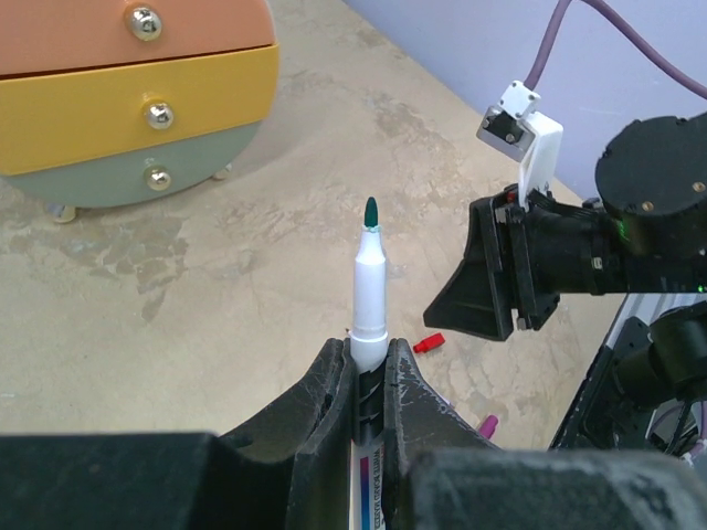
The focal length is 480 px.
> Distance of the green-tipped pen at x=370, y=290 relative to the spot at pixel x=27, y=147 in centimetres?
34 cm
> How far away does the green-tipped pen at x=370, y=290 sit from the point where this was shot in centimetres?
12 cm
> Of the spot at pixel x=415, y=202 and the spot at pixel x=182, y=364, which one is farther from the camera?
The spot at pixel x=415, y=202
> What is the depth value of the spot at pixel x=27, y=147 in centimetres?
36 cm
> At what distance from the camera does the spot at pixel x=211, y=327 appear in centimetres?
45 cm
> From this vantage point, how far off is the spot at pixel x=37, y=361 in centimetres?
39 cm
